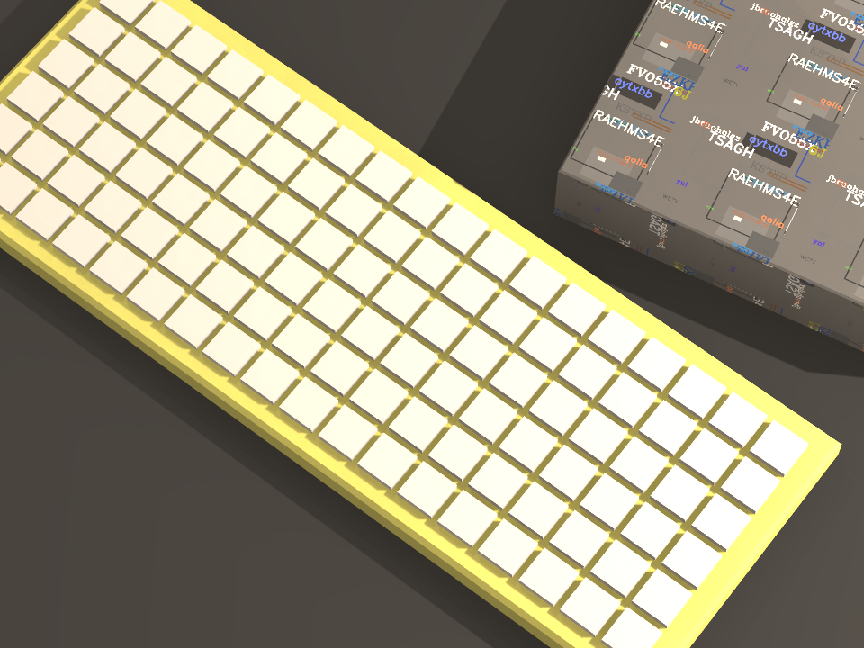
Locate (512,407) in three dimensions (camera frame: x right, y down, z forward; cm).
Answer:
(3.1, 3.2, 107.9)

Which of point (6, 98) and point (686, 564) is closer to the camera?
point (686, 564)

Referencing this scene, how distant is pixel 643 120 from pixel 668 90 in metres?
0.017

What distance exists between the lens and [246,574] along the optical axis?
1064mm

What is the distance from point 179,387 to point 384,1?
192 millimetres

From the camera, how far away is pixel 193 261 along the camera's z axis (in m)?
1.101

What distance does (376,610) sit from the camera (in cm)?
105.8

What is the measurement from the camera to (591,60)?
1160 mm

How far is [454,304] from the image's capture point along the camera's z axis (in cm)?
109.7

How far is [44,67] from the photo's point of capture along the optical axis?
1.138 m

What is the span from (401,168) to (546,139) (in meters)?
0.065

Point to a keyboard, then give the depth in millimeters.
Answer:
[392,329], 1089 millimeters

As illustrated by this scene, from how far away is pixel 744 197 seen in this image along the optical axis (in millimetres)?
1091

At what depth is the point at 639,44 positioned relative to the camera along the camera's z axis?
1120 millimetres

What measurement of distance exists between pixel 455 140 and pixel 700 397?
0.153 m

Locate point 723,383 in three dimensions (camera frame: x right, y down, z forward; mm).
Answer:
(112, 23, 1083)
